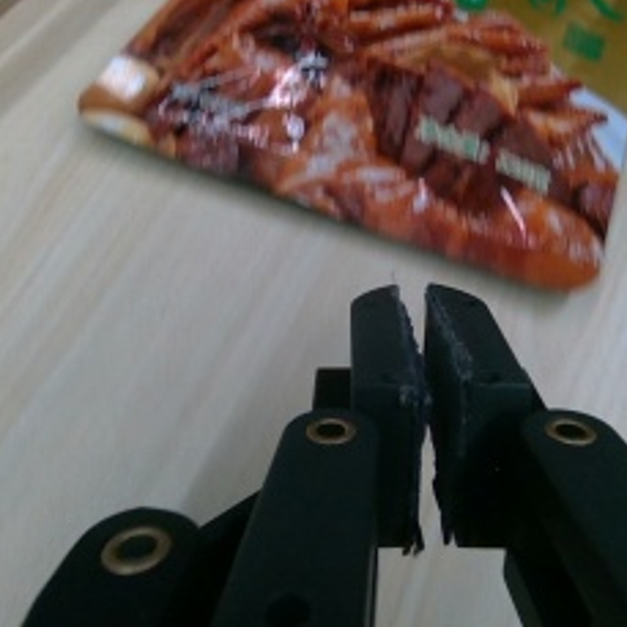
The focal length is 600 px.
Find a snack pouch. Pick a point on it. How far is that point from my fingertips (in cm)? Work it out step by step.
Where the fingertips would meet: at (412, 338), depth ~ 11.4 cm
Snack pouch: at (412, 99), depth ~ 18.3 cm
Forward = object depth - fingertip depth = 18.3 - 11.4 = 6.9 cm
Right of the fingertips ~ 0.6 cm
Down from the fingertips ~ -6.9 cm
Total distance = sqrt(forward**2 + right**2 + down**2) = sqrt(6.9**2 + 0.6**2 + (-6.9)**2) = 9.8 cm
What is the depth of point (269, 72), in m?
0.185
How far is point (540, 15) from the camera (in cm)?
20.9
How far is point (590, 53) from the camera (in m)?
0.205
